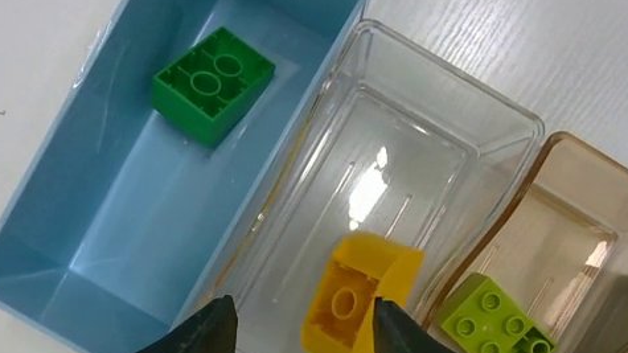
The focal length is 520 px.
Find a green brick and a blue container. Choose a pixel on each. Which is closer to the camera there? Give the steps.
Green brick: pixel (205, 93), depth ≈ 22.0 cm
Blue container: pixel (107, 242), depth ≈ 25.0 cm
Compare the depths: 22.0 < 25.0
Answer: green brick
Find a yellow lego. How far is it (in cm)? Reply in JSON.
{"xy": [369, 266], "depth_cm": 21.2}
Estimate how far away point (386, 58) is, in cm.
21.3
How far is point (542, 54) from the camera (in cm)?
25.1
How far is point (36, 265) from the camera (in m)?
0.22
